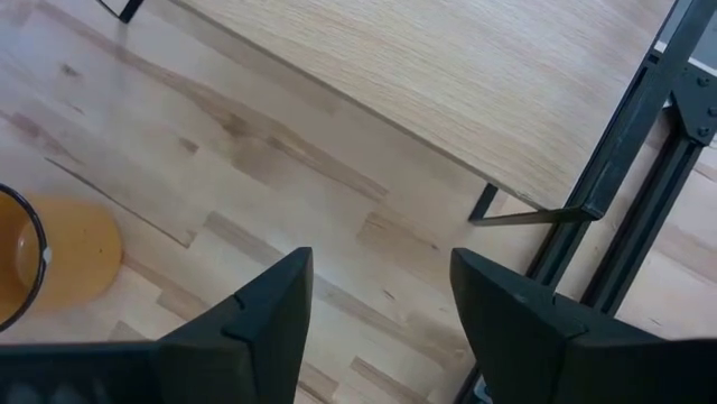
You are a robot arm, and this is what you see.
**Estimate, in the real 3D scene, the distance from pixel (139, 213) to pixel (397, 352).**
0.279 metres.

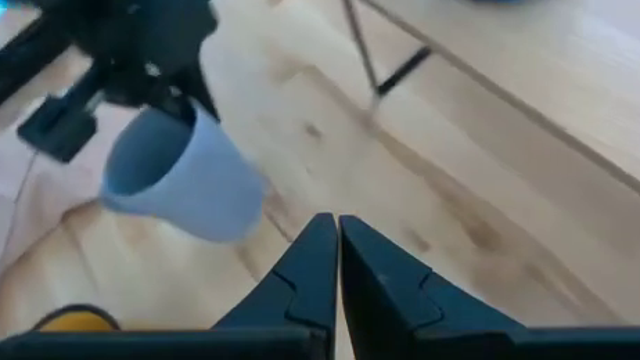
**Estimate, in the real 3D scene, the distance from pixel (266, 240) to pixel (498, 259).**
0.193 metres.

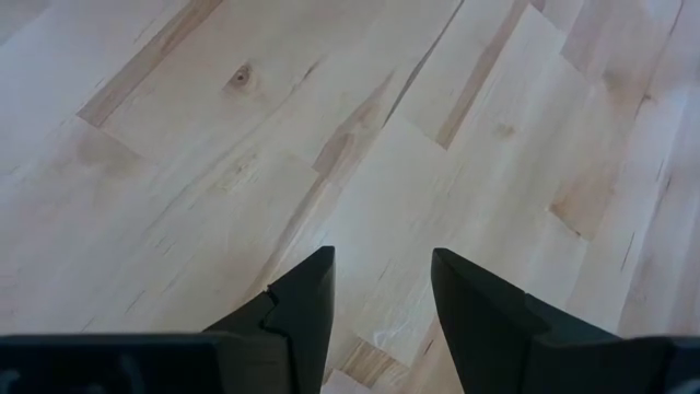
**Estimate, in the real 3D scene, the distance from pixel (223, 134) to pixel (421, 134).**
0.124 metres.

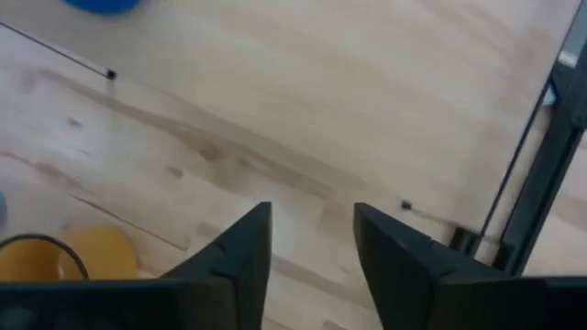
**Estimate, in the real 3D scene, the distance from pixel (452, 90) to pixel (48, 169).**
0.455 metres.

